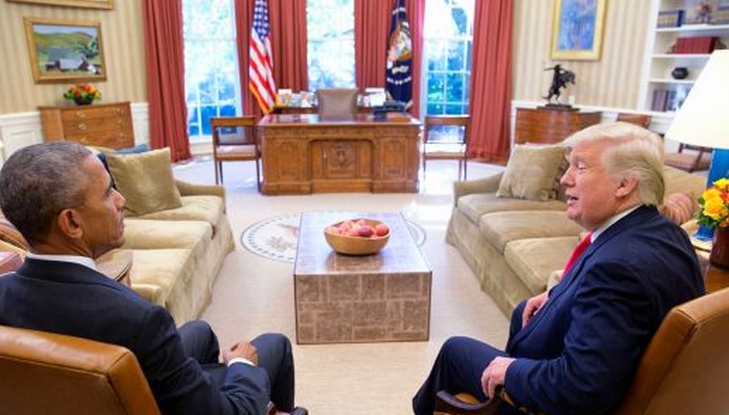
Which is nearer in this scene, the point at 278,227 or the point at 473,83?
the point at 278,227

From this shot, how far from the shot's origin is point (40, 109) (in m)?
5.76

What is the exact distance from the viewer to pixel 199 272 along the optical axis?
3.08 meters

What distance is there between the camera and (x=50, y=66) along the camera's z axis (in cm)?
595

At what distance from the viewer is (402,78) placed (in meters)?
7.42

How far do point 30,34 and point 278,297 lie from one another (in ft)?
15.3

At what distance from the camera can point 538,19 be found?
7.04 meters

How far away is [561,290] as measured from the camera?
1484 millimetres

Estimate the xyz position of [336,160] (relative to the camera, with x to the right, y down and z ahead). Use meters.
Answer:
(-0.32, -0.52, 5.73)

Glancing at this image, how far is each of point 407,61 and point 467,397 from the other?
20.6ft

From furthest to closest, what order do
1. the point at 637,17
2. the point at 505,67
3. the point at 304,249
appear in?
the point at 505,67 > the point at 637,17 > the point at 304,249

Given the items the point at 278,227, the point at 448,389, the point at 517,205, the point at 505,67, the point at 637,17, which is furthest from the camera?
the point at 505,67

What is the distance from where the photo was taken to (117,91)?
22.0 feet

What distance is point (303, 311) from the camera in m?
2.74

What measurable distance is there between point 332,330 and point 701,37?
512cm

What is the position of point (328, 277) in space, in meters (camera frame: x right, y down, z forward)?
(-0.19, 0.37, 2.68)

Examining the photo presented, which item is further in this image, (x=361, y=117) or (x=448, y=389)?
(x=361, y=117)

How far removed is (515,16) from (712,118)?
5.78m

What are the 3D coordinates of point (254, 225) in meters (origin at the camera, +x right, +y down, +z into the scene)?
(-1.02, 0.17, 4.79)

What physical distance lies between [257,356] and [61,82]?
5777mm

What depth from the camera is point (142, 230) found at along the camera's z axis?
3212 mm

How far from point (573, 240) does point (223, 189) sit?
2.66 metres

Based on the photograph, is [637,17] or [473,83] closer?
[637,17]
